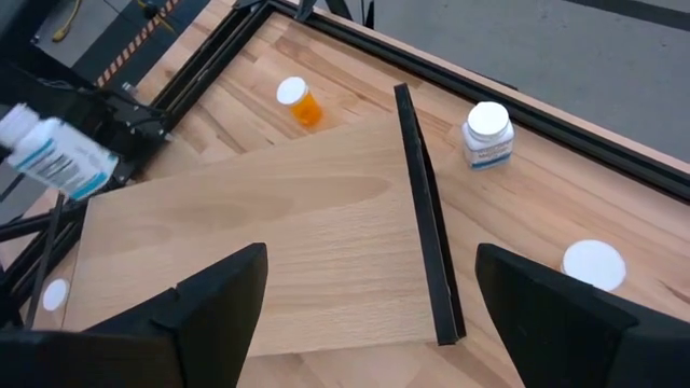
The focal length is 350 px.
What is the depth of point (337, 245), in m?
0.295
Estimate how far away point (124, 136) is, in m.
0.599
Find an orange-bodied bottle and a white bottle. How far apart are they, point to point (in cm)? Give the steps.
Orange-bodied bottle: pixel (293, 95), depth ~ 48.2 cm
White bottle: pixel (487, 128), depth ~ 35.3 cm
Offset across the image ~ 22.6 cm
Depth offset = 48.2 - 35.3 = 12.9 cm
Distance = sqrt(offset across the image**2 + depth offset**2) = sqrt(22.6**2 + 12.9**2) = 26.0 cm
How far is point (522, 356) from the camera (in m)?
0.084
